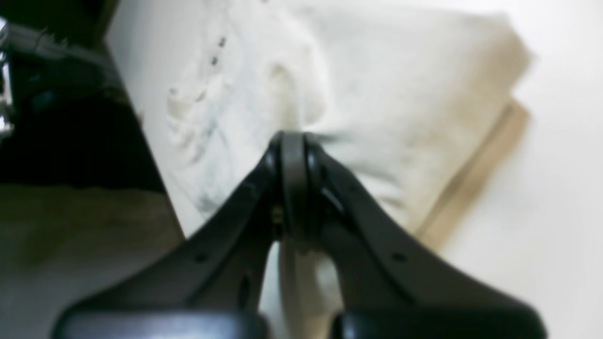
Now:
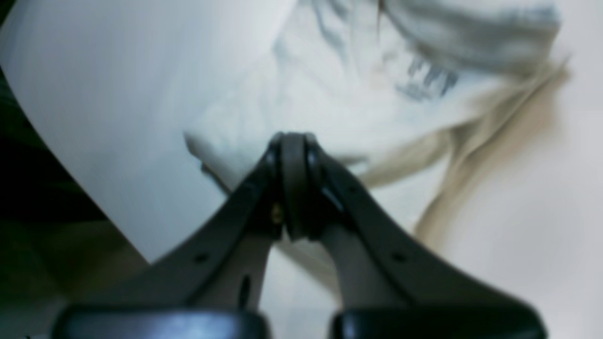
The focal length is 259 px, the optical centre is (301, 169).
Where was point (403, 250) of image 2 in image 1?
on the gripper
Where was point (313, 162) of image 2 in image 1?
on the gripper
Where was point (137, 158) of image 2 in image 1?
hidden
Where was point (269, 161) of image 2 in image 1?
on the gripper
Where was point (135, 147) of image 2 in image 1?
hidden
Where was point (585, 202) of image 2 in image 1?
out of view
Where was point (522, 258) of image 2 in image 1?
out of view
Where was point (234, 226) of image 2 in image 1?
on the gripper
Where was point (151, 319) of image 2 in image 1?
on the gripper
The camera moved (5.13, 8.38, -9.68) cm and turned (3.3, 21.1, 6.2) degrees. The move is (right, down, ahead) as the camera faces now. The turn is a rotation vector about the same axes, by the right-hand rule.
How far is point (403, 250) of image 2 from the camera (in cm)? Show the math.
Same point in image 1: it moves with the camera, so can't triangulate
Estimated depth ~ 6.0 cm
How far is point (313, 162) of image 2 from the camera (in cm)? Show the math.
Same point in image 1: it moves with the camera, so can't triangulate
Estimated depth ~ 9.7 cm
